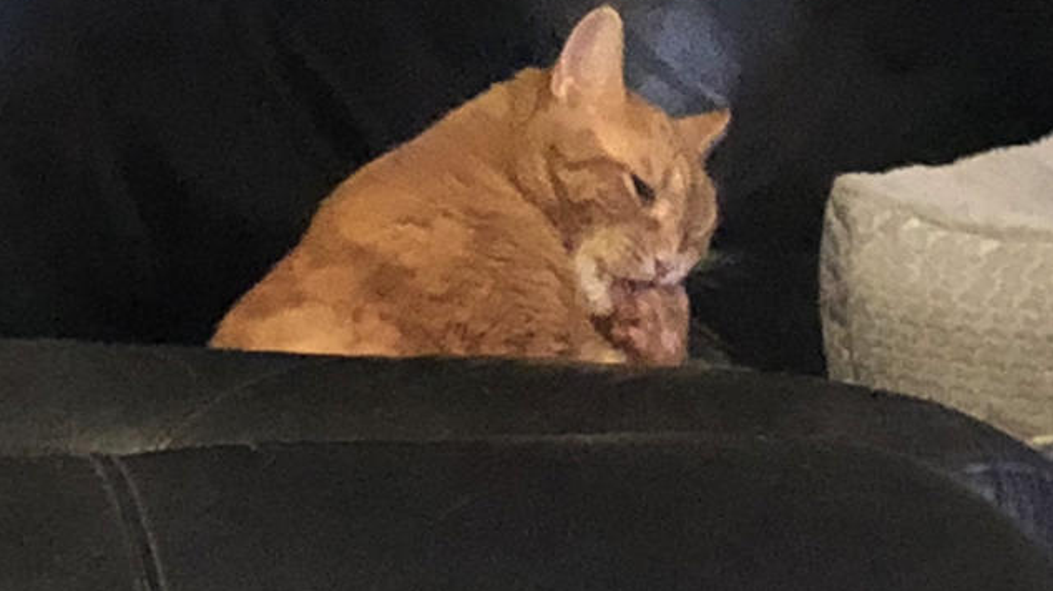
**Question:** how far away is the orange tabby cat from the camera in this shot
Measure in feet.
**Answer:** 5.2 feet.

